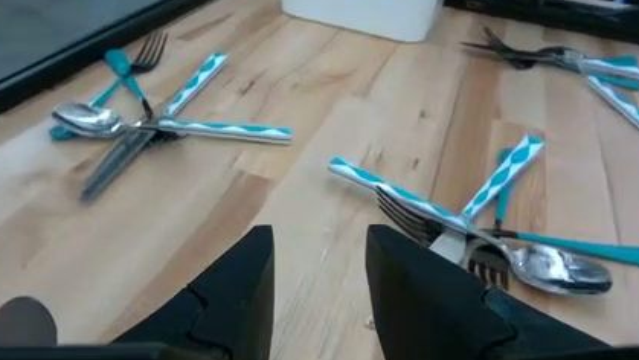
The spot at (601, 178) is 0 mm above the work surface.
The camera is 216 mm above the work surface.
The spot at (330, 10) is 18 mm above the work surface.
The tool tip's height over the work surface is 137 mm.
